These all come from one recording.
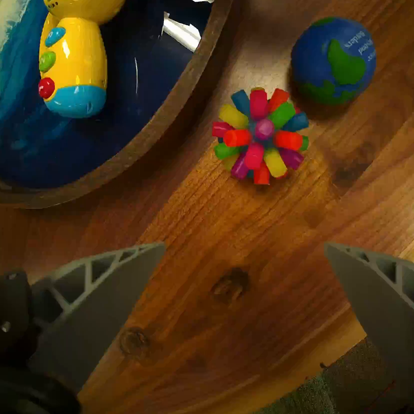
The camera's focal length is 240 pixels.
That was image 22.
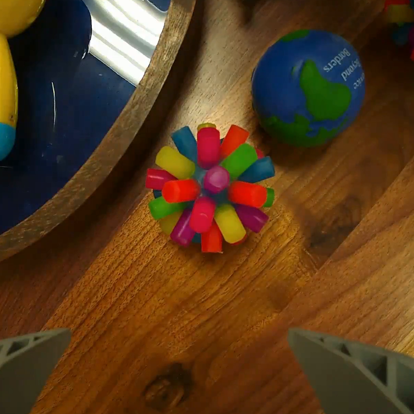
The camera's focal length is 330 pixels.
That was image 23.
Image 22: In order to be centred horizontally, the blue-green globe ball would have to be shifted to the left.
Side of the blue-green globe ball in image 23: right.
